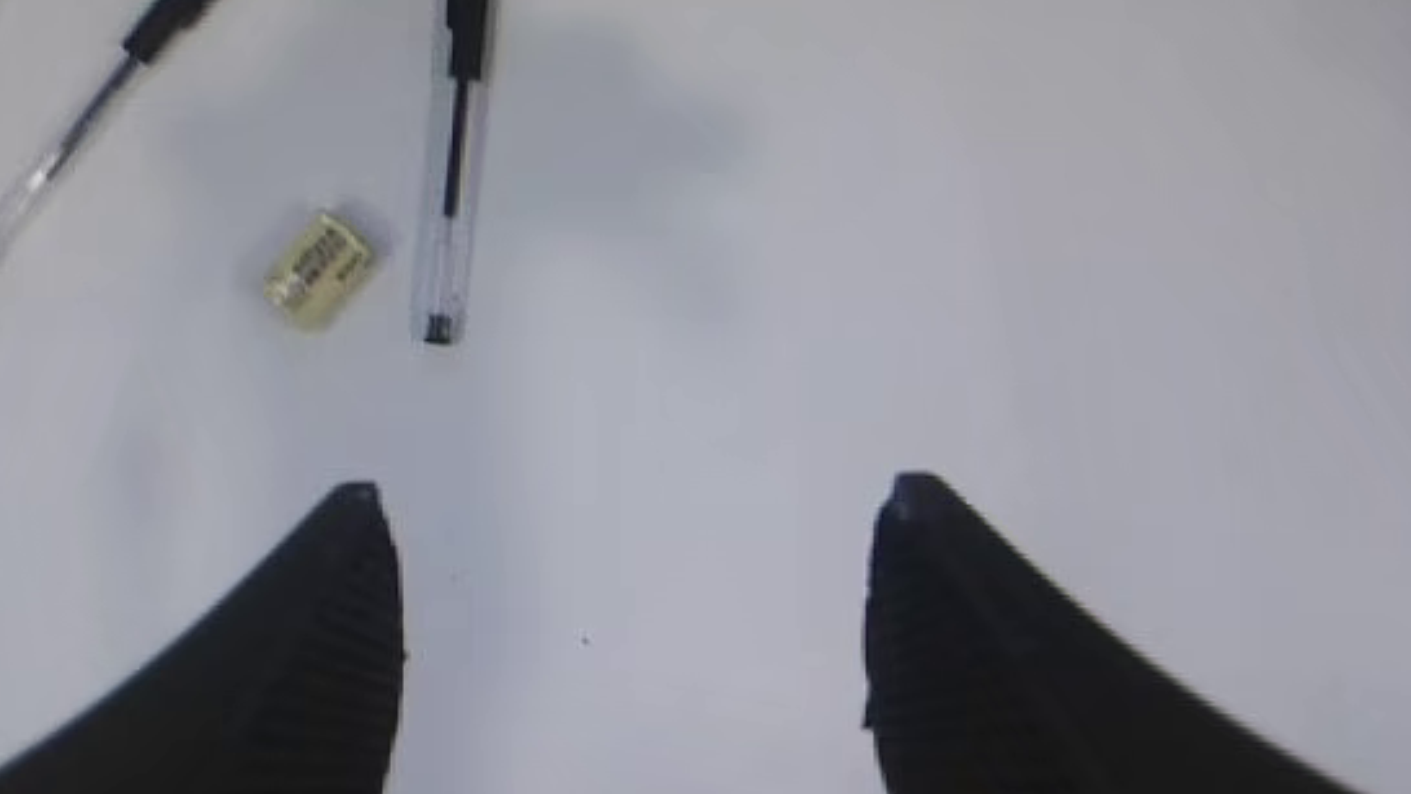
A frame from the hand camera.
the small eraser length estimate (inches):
1.3
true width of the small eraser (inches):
0.9
